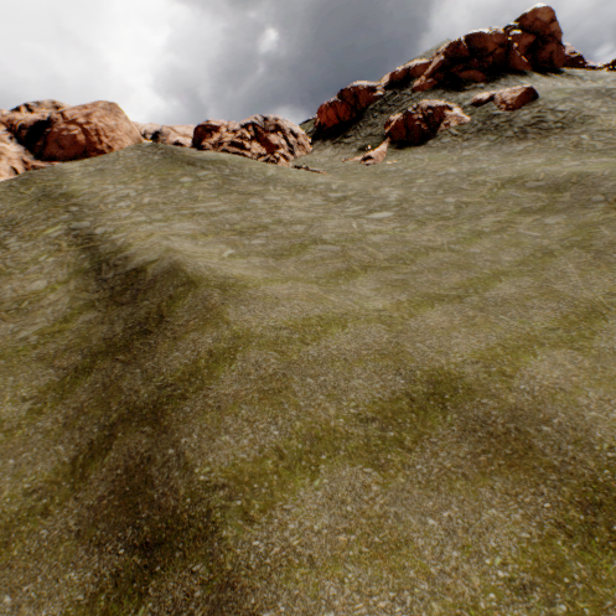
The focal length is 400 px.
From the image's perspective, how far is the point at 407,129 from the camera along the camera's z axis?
3533 cm

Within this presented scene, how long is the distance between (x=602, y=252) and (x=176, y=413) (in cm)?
1481

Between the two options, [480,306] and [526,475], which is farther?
[480,306]

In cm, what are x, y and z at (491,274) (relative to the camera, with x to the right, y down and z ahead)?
(634, -116, 1343)

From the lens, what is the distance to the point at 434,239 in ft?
55.8

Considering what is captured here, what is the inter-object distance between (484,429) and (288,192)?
2037 centimetres

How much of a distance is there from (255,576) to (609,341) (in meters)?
9.58

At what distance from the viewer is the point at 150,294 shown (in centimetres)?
1256

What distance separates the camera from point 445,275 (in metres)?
13.6

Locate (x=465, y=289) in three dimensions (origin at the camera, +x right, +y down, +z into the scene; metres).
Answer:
(5.08, -0.60, 12.57)

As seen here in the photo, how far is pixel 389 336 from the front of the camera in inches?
397

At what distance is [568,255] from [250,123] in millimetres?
35250

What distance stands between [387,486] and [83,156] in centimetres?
3906

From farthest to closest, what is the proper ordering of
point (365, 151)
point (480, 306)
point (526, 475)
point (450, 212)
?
point (365, 151) > point (450, 212) > point (480, 306) > point (526, 475)

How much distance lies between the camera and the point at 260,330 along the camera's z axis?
1000cm

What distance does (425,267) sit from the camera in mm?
14371

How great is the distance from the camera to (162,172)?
91.9 ft

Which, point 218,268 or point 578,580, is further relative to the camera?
point 218,268

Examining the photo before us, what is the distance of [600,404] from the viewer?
7.61 meters

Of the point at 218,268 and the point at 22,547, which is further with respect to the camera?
the point at 218,268

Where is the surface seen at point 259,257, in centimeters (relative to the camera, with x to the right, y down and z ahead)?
(-185, -199, 1555)

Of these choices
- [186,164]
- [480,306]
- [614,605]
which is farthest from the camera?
[186,164]

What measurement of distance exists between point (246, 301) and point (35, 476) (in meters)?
6.01
